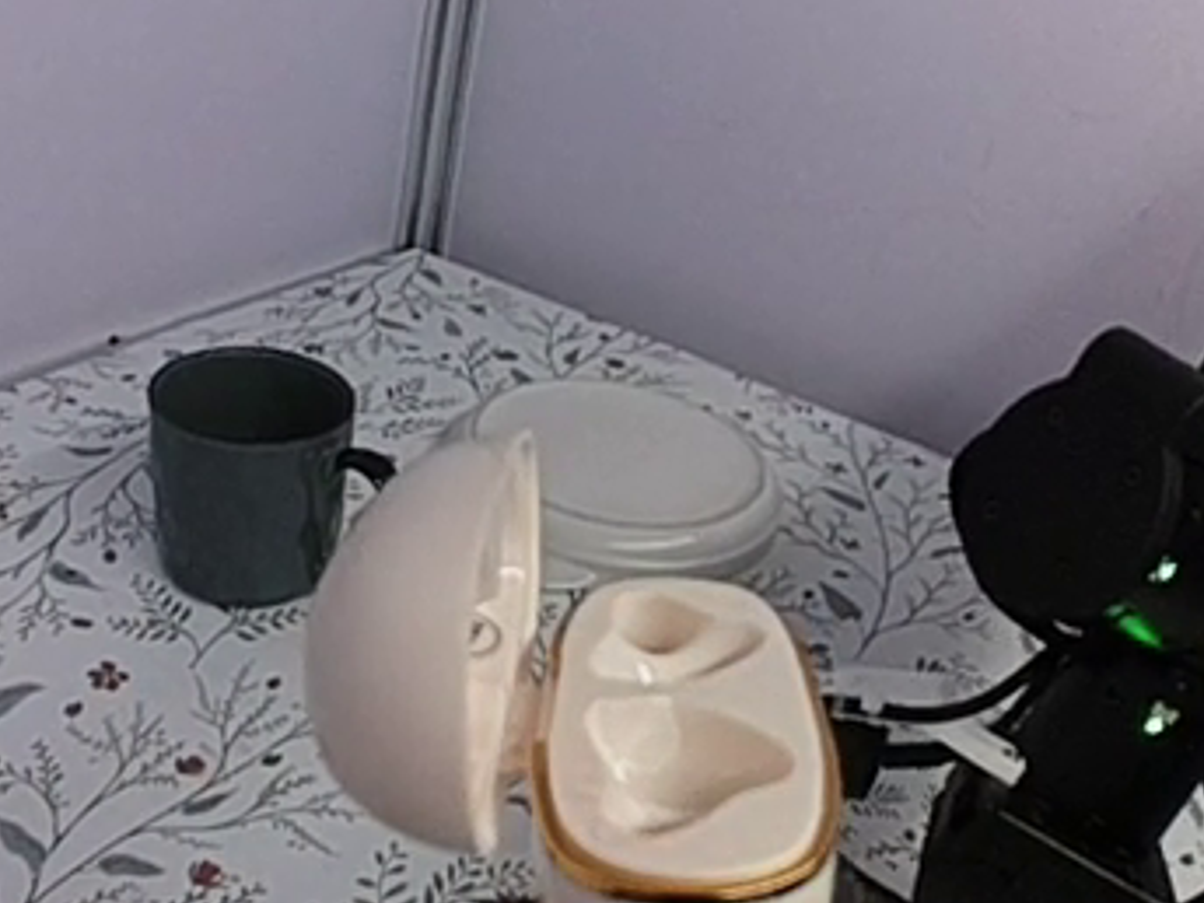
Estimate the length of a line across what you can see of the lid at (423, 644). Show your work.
Real span ≈ 1.6 cm
Endpoints: (306, 644), (530, 644)
Apparent span = 530 - 306 = 224 px
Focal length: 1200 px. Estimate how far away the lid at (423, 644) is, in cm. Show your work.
Depth = focal length * real span / apparent span = 1200 * 1.6 / 224 = 8.6 cm
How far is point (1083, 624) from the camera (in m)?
0.25
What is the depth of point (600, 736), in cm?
8.2
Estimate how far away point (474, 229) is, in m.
0.96
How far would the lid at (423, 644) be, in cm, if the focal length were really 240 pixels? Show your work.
Depth = focal length * real span / apparent span = 240 * 1.6 / 224 = 1.7 cm
